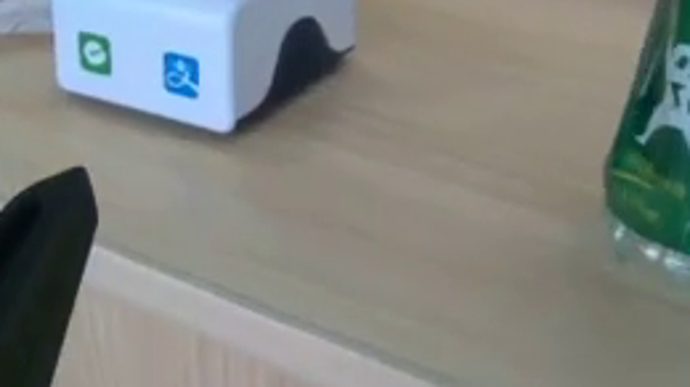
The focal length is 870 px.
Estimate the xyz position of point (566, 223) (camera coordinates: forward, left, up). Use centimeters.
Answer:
(32.1, -8.3, -1.1)

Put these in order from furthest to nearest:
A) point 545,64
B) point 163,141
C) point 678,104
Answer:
point 545,64
point 163,141
point 678,104

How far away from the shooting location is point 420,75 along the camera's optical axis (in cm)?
43.3

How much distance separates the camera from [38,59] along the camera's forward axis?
445 millimetres

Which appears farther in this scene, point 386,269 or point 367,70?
point 367,70

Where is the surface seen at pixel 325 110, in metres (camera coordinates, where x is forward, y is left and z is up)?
(0.399, 0.008, 0.038)

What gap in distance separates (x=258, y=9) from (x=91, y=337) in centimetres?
14.7

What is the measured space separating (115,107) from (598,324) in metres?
0.24

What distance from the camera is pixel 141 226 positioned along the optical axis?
31.8 centimetres

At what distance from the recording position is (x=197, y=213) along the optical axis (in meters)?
0.33

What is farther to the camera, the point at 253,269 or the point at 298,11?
the point at 298,11

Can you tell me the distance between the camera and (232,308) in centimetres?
28.2

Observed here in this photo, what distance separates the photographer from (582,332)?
0.27 meters

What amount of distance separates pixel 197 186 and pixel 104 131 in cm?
6.6

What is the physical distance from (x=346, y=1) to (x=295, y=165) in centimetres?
11.1

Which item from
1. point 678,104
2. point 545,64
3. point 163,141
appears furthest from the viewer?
point 545,64

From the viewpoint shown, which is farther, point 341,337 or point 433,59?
point 433,59

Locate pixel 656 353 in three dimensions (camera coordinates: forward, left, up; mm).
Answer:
(261, -96, -49)

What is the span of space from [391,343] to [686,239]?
0.10m

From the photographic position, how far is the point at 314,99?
16.12 inches

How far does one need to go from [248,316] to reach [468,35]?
25.7cm

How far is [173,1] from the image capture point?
360 mm

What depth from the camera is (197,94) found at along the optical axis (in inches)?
14.41
